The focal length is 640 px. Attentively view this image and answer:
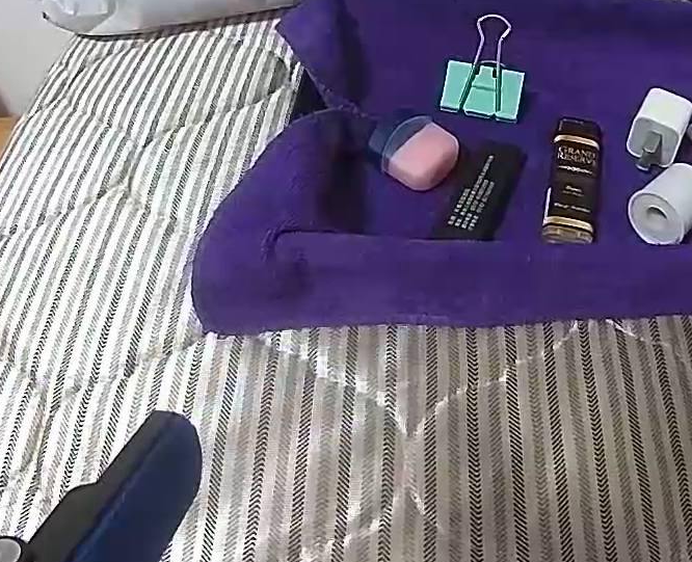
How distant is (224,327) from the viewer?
26.3cm

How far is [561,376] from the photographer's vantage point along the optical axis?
0.787ft

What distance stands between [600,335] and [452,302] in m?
0.064

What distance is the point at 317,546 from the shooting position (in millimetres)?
211

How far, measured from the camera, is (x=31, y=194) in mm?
324

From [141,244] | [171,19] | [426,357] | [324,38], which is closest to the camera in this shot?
[426,357]

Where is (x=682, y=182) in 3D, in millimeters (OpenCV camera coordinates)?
(148, -43, 252)

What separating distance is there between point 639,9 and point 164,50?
307mm

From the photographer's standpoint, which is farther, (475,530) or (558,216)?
(558,216)

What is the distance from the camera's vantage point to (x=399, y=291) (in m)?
0.247

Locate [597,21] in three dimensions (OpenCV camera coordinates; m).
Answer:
(0.151, -0.160, 0.346)

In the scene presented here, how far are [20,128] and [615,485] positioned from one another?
0.380 metres

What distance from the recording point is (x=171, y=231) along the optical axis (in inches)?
11.86

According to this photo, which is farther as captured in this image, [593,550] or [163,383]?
[163,383]

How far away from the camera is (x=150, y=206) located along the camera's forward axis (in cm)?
31.2

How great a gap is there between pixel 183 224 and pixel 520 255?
162 millimetres

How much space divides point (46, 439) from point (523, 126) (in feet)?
0.901

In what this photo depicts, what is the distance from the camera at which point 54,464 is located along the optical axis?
0.235 metres

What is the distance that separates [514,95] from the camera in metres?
0.314

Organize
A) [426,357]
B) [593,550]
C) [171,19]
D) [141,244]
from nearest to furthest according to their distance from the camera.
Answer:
[593,550] < [426,357] < [141,244] < [171,19]

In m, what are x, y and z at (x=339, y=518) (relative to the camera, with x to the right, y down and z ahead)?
(-0.005, 0.084, 0.217)

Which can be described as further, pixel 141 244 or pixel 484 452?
pixel 141 244

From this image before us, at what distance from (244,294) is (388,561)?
0.376 feet
